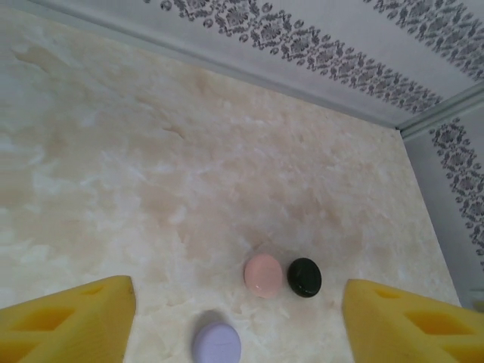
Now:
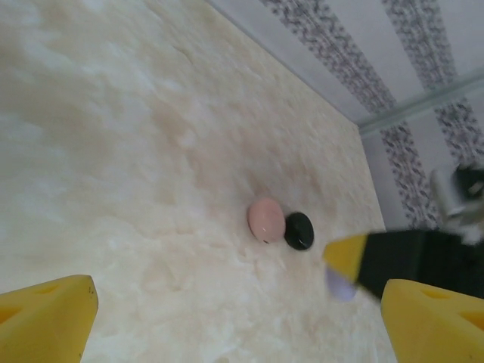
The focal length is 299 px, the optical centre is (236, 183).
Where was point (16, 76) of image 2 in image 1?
[27, 209]
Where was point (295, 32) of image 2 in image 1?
[301, 63]
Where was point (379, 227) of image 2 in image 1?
[427, 243]
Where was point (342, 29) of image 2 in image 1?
[351, 50]
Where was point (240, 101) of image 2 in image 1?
[238, 157]
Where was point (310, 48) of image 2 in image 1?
[322, 73]
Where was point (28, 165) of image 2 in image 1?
[39, 278]
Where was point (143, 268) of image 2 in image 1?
[135, 343]
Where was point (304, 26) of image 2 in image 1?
[309, 57]
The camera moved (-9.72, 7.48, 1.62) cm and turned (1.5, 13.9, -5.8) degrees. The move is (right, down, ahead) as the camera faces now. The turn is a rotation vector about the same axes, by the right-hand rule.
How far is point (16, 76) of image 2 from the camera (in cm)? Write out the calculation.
Match in image 1: (27, 209)
Lens distortion: small
With the camera's turn undone = (27, 209) rotated by (-1.5, -13.9, 5.8) degrees = (-109, 193)
Parallax in x = -109 − 16 = -125 px
Pixels from centre = -109 − 236 = -345 px
Depth = (focal length × move right − pixels from centre × move ahead) ÷ parallax = (299 × (-9.72) − (-345) × 1.62) ÷ (-125) = (-2906.28 − (-558.9)) ÷ (-125) = -2347.38 ÷ (-125) = 18.8 cm
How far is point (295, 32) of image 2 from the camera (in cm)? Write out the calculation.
Match in image 1: (301, 63)
Lens distortion: small
With the camera's turn undone = (301, 63) rotated by (-1.5, -13.9, 5.8) degrees = (238, 78)
Parallax in x = 238 − 295 = -57 px
Pixels from centre = 238 − 236 = 2 px
Depth = (focal length × move right − pixels from centre × move ahead) ÷ parallax = (299 × (-9.72) − 2 × 1.62) ÷ (-57) = (-2906.28 − 3.24) ÷ (-57) = -2909.52 ÷ (-57) = 51.0 cm
